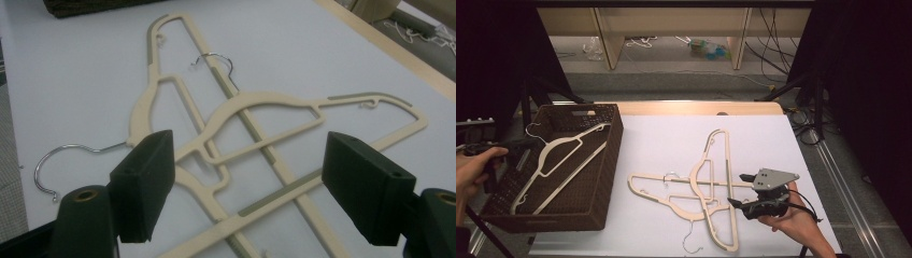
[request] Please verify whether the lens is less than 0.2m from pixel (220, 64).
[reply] No
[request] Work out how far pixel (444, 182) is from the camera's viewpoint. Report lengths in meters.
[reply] 0.248
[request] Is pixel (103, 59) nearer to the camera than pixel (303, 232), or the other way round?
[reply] pixel (303, 232)
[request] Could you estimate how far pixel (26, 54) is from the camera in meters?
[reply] 0.280
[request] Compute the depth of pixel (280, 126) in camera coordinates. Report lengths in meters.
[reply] 0.264
